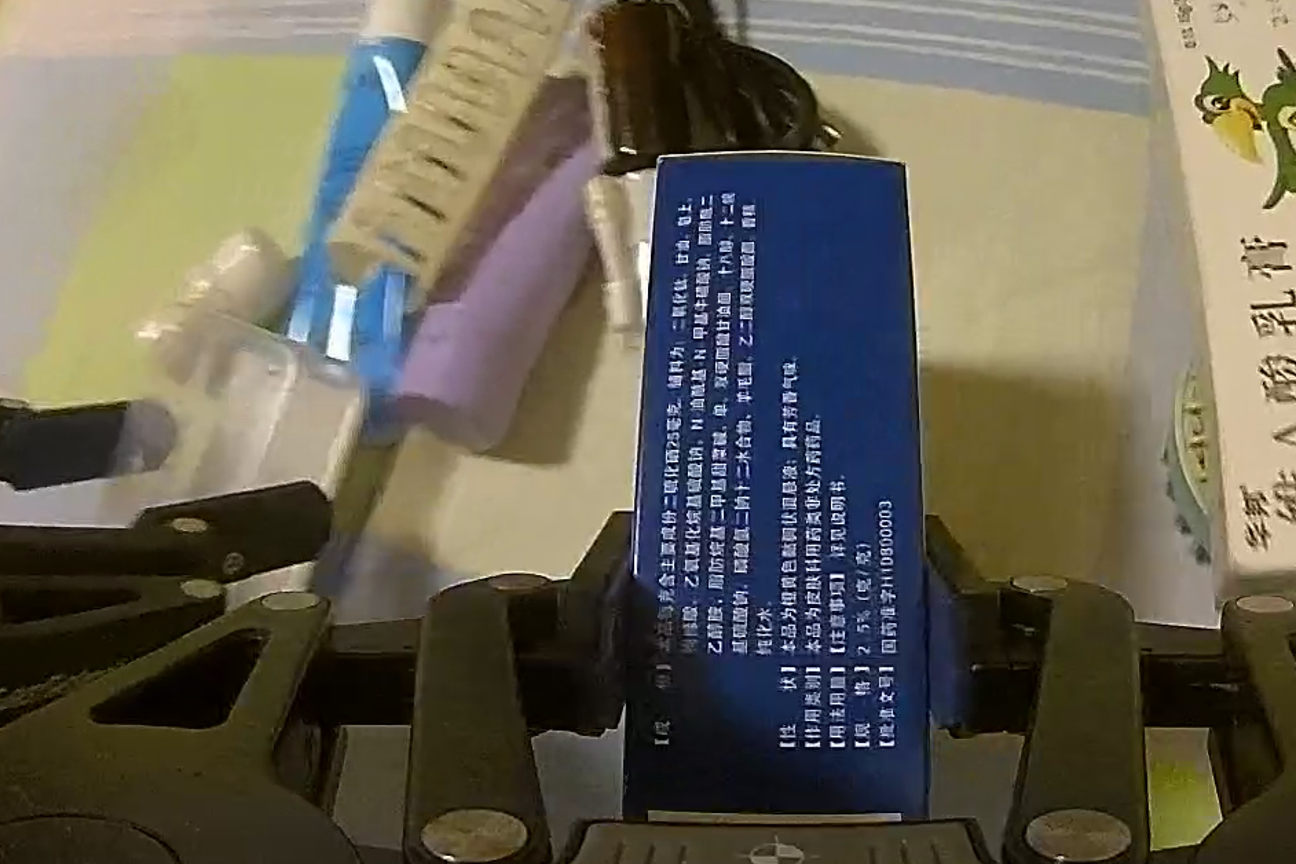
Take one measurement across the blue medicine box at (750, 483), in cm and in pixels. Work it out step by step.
True span: about 3.4 cm
Edges: (636, 483), (923, 485)
Span in pixels = sqrt((923 - 636)^2 + (485 - 483)^2) = 287 px
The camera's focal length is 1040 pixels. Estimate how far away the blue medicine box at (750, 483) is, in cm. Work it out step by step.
Distance = focal length * true span / span in pixels = 1040 * 3.4 / 287 = 12.3 cm
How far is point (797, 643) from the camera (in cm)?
11.4
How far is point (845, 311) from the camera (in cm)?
13.2
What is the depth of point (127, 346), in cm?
29.2
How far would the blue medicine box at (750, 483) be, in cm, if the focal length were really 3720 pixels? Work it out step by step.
Distance = focal length * true span / span in pixels = 3720 * 3.4 / 287 = 44.1 cm
